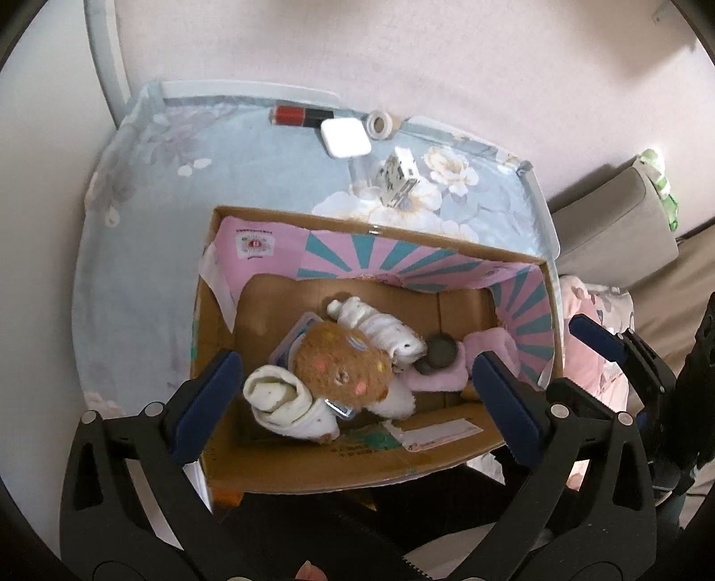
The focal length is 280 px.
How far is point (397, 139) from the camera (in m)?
0.323
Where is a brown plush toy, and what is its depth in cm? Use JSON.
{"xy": [342, 369], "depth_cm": 17.9}
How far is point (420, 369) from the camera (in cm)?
23.8
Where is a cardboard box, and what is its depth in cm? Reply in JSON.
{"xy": [215, 313], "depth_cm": 15.6}
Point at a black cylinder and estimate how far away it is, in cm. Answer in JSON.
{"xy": [440, 353], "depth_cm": 23.5}
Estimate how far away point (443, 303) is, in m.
0.297
